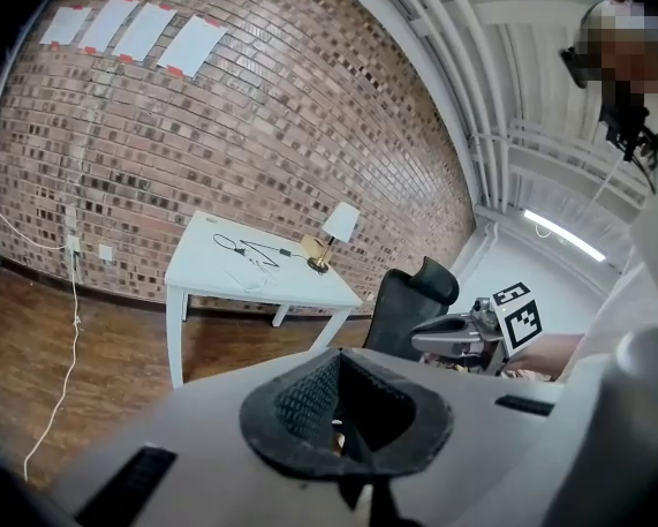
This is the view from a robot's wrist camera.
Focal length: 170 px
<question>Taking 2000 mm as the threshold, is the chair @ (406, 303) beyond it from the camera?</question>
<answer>No.</answer>
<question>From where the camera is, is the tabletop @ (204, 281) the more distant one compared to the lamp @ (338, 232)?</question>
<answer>No.</answer>
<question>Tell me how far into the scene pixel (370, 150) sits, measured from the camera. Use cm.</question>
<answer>107.9</answer>
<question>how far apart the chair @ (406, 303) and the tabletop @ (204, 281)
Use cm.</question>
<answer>78.9</answer>
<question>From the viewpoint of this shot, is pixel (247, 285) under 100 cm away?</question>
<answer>Yes.</answer>
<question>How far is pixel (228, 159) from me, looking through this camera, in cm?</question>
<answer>74.3</answer>
